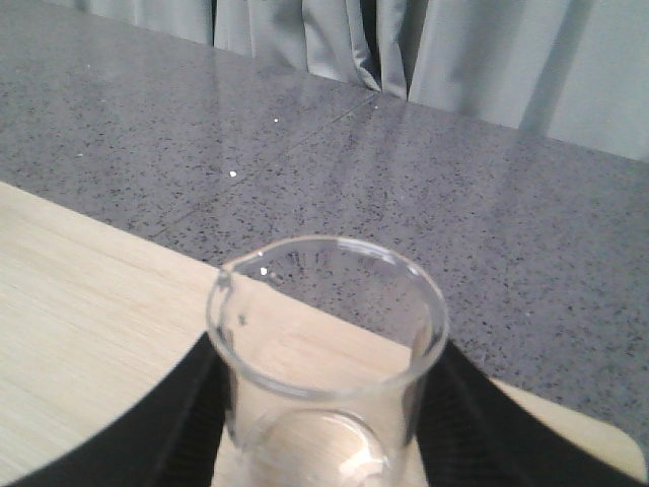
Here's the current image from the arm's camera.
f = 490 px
point (419, 389) depth value: 10.0 cm
point (244, 145) camera distance: 34.7 cm
farther of point (437, 186) and point (225, 99): point (225, 99)
Euclidean distance point (455, 137) to point (225, 99): 19.4 cm
depth to point (508, 448): 7.0 cm
range to point (51, 50): 47.0 cm
direct distance point (419, 389)–point (51, 50): 50.6 cm
sensor-to-point (455, 137) distance: 40.9 cm
